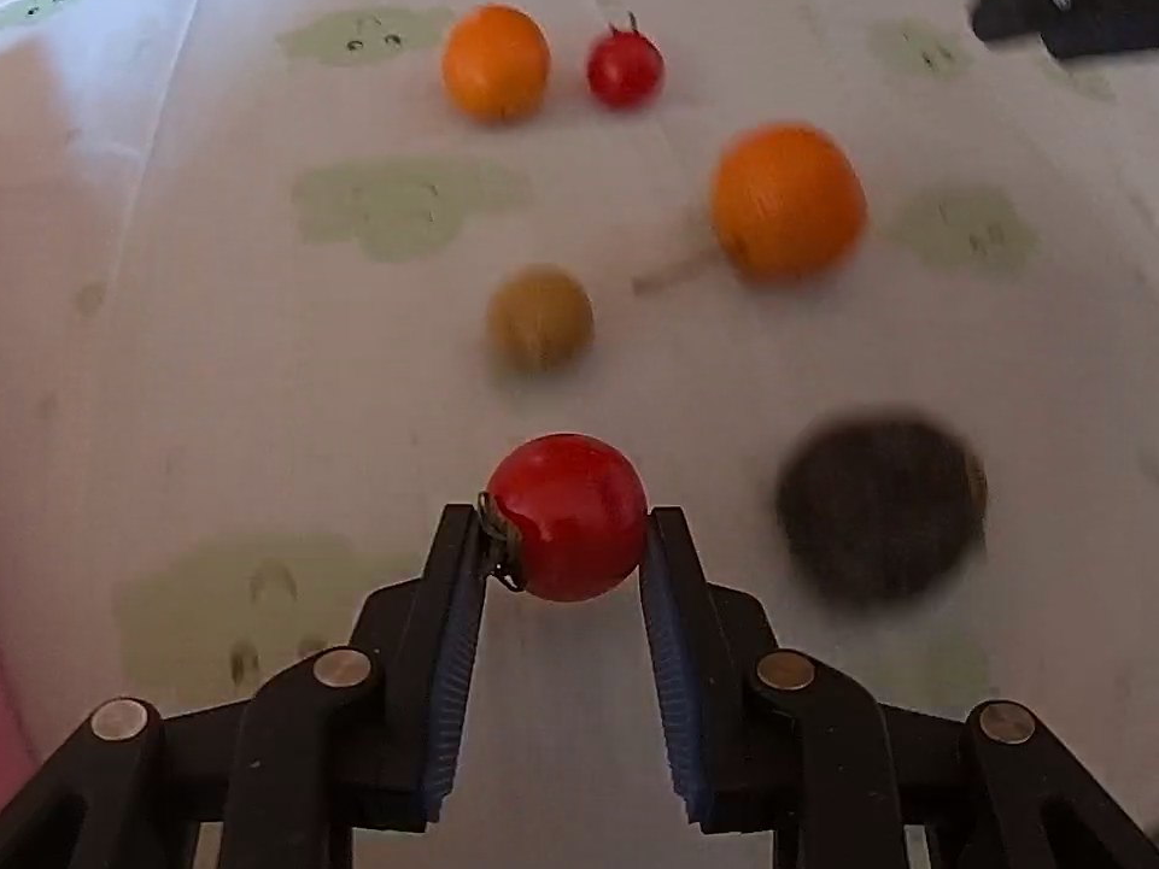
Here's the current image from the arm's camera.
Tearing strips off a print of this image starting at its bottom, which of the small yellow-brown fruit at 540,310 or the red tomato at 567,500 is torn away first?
The red tomato
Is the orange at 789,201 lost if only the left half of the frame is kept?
Yes
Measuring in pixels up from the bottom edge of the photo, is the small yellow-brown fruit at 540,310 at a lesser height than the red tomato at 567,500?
No
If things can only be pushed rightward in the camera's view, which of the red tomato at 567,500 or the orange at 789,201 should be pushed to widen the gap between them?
The orange
